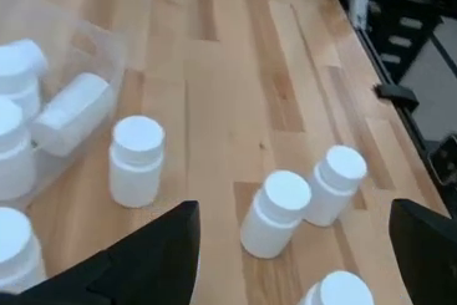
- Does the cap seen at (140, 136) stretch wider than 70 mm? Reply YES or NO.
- NO.
